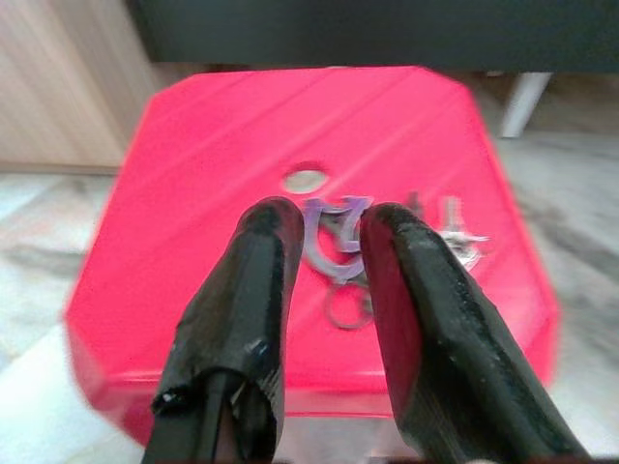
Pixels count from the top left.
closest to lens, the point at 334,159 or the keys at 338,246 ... the keys at 338,246
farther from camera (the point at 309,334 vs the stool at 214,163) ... the stool at 214,163
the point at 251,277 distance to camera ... 6.3 centimeters
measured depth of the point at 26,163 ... 77.9 centimeters
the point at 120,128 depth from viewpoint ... 66.6 centimeters
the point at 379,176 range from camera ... 25.1 centimeters
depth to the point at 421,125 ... 28.5 centimeters
